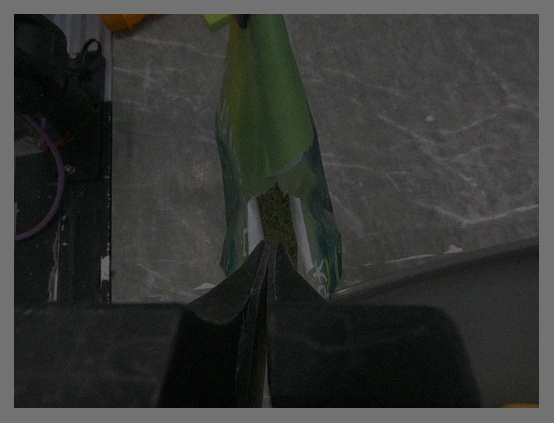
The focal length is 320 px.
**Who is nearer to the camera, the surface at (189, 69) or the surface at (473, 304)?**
The surface at (473, 304)

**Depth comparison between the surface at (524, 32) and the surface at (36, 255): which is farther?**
The surface at (524, 32)

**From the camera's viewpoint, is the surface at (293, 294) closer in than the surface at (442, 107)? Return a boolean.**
True

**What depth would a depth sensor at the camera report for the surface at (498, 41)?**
18.2 in

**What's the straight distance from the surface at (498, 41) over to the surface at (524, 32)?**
1.6 in

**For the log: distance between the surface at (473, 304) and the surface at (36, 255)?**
20.8 in

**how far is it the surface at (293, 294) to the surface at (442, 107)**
17.4 in

